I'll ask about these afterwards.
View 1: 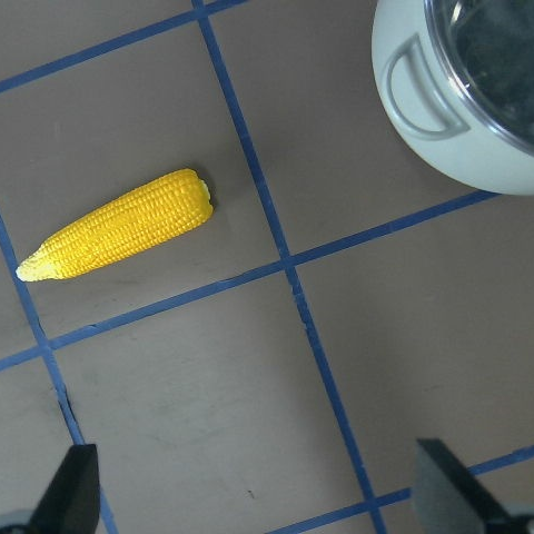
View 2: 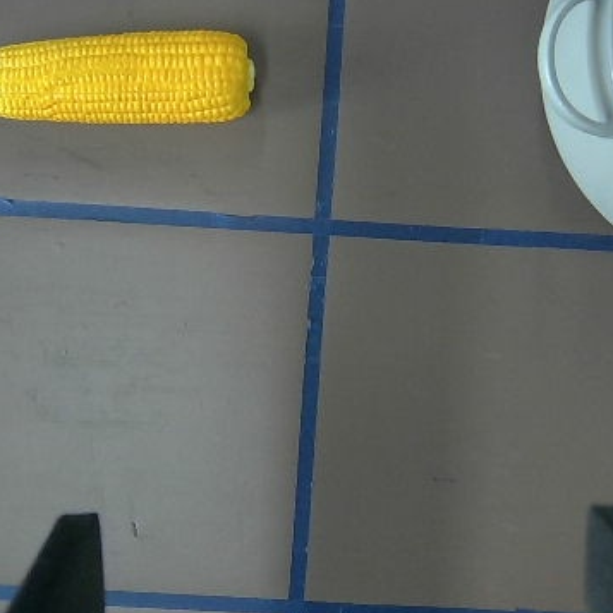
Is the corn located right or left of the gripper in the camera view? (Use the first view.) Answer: Left
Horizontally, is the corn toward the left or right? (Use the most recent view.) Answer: Left
